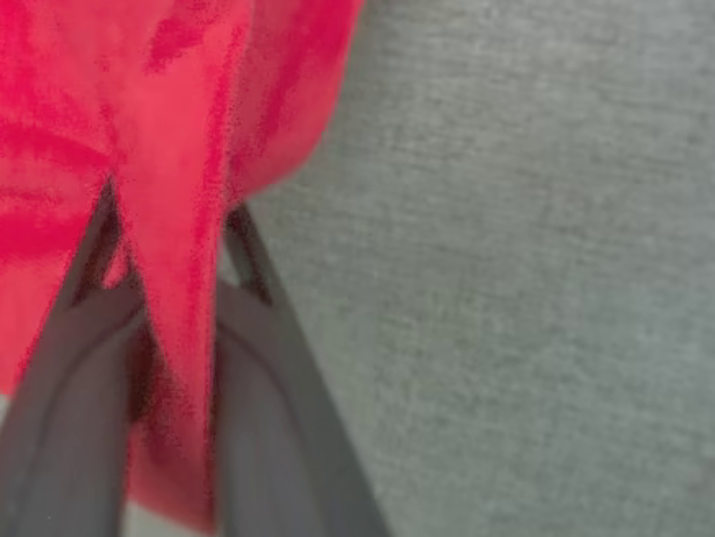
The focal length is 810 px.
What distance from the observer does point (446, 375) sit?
0.491 feet

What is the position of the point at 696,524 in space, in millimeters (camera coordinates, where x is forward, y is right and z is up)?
(156, 54, -41)

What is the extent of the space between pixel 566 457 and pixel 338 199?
0.189 ft

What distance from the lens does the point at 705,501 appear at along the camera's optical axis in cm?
15.5

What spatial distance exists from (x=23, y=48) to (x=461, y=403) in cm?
9.7

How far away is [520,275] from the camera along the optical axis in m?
0.147

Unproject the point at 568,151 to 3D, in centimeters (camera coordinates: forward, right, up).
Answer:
(14.4, 3.4, 2.0)

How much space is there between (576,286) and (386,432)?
0.041m

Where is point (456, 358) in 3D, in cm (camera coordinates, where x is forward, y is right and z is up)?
(14.9, 1.6, -1.5)

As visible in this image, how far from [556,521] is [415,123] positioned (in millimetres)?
72

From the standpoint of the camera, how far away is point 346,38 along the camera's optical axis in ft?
0.440

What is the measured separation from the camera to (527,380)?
150 mm

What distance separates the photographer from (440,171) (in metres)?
0.143

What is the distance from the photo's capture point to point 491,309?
148 mm

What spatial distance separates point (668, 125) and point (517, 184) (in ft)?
0.083

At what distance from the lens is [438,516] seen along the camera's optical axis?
0.506ft

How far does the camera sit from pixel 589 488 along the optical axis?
154 mm
